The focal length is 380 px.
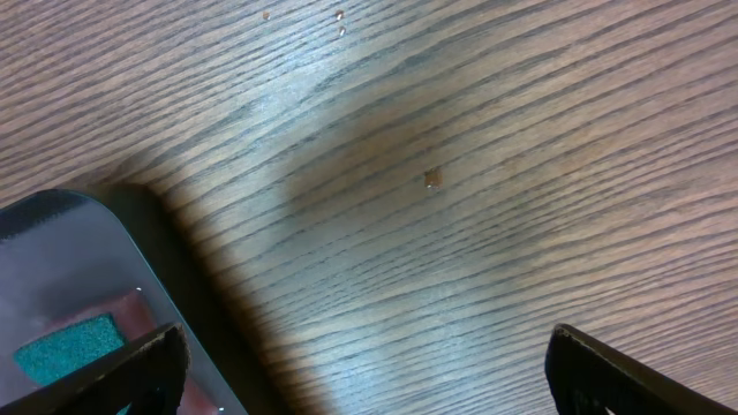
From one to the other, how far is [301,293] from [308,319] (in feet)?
0.06

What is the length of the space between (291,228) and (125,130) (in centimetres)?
9.3

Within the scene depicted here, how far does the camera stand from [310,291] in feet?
0.68

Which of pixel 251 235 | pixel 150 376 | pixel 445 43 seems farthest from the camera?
pixel 251 235

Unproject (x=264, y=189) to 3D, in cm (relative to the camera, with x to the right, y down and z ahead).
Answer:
(-5.1, -0.8, 18.9)

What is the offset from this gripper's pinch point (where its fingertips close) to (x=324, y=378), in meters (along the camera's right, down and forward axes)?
(-0.024, 0.068, 0.128)

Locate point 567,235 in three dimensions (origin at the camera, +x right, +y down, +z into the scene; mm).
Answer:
(108, 16, 200)

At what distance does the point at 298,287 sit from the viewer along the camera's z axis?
0.673 ft

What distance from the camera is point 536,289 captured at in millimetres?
209

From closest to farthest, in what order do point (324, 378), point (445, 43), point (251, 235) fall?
1. point (445, 43)
2. point (251, 235)
3. point (324, 378)

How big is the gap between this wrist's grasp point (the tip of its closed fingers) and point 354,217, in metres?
0.10

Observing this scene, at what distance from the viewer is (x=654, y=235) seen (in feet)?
0.66

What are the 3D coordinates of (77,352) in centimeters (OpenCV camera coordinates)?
(-13.9, 7.1, 17.9)

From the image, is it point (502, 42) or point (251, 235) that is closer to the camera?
point (502, 42)

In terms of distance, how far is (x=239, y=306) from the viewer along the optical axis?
208mm

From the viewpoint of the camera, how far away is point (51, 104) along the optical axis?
175mm

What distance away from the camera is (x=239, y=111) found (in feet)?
0.58

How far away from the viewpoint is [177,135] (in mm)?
181

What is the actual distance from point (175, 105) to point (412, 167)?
0.12 meters

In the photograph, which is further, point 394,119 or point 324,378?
point 324,378

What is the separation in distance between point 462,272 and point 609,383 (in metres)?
0.13

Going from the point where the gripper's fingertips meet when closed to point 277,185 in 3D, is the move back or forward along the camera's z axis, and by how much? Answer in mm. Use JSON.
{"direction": "forward", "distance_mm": 94}

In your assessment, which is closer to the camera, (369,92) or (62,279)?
(369,92)

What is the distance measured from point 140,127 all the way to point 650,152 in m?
0.25

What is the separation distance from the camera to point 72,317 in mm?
204

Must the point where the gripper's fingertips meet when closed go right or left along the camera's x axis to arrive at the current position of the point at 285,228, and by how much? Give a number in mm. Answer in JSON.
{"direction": "left", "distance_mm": 42}

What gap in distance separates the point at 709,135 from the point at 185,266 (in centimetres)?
27.0
